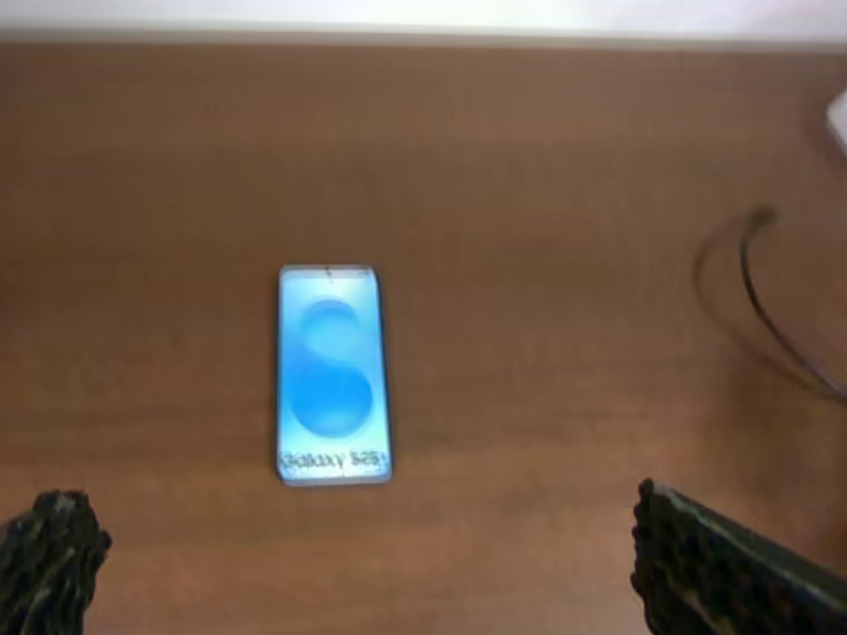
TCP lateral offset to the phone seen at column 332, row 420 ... 1.0 in left
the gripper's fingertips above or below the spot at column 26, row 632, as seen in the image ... above
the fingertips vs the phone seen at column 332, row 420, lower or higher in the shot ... lower
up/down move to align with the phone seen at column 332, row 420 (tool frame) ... 6.1 in down
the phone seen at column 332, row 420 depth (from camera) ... 14.9 in
